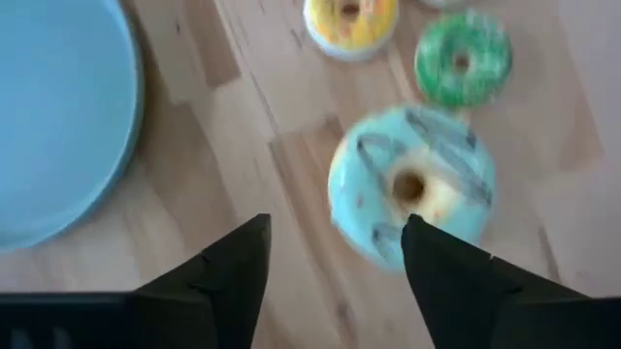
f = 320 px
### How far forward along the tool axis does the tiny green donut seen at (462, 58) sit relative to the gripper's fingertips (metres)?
0.072 m ahead.

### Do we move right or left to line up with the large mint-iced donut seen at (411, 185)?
The answer is right.

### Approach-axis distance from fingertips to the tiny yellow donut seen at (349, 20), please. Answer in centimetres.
Approx. 7.8 cm.

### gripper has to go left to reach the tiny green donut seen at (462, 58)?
no

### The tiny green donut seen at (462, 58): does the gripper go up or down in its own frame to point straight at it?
Go up.

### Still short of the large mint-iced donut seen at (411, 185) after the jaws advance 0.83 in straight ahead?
yes

